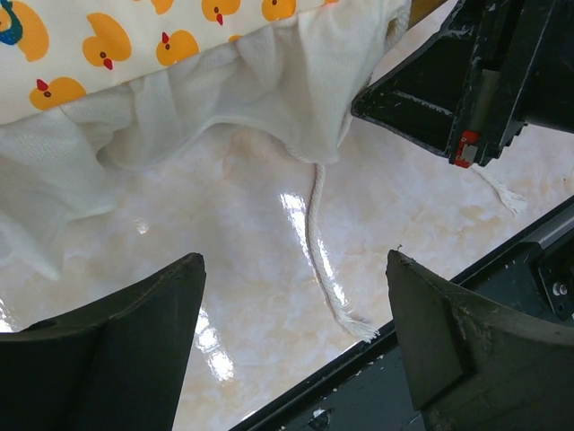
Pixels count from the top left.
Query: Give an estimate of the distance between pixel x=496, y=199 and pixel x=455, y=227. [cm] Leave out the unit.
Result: 5.7
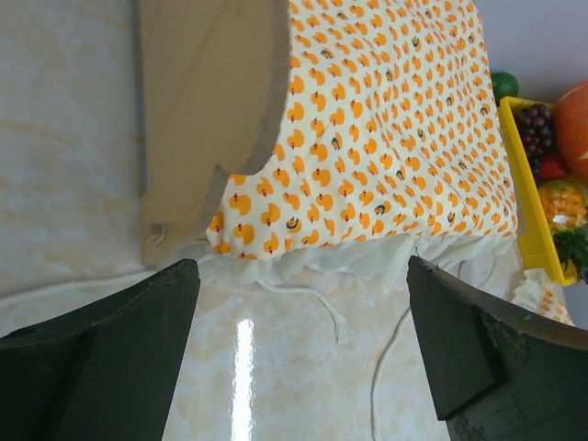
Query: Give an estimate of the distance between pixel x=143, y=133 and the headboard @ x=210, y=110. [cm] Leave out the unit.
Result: 21.6
